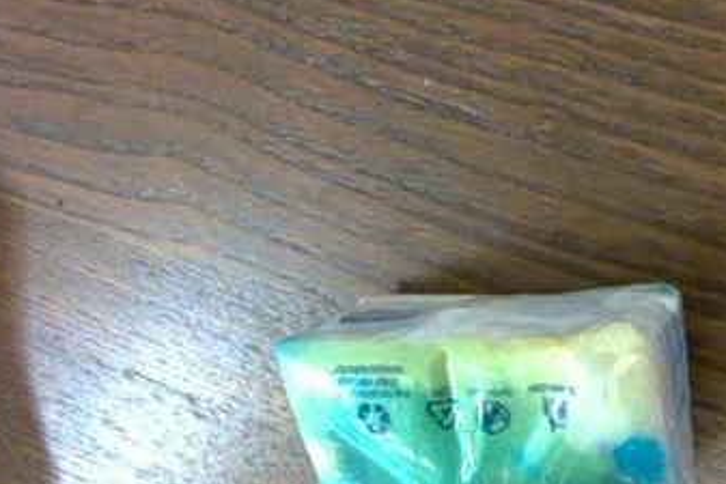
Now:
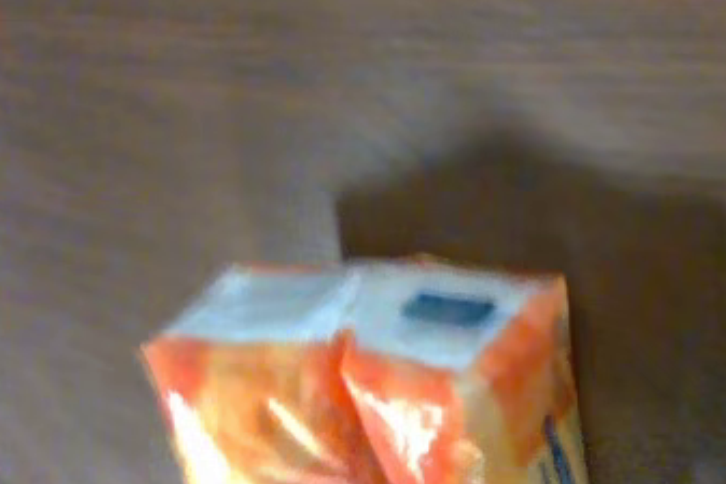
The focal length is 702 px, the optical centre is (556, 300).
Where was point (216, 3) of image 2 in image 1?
out of view
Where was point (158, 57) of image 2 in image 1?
out of view
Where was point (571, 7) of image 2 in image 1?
out of view
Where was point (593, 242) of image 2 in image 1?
out of view
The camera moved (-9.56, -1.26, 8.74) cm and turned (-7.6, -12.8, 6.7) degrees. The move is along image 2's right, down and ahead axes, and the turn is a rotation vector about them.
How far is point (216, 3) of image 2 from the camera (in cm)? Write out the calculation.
Match in image 1: out of view, so can't triangulate
Depth ≈ 9.6 cm
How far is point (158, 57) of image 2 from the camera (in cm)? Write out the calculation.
Match in image 1: out of view, so can't triangulate
Depth ≈ 10.6 cm
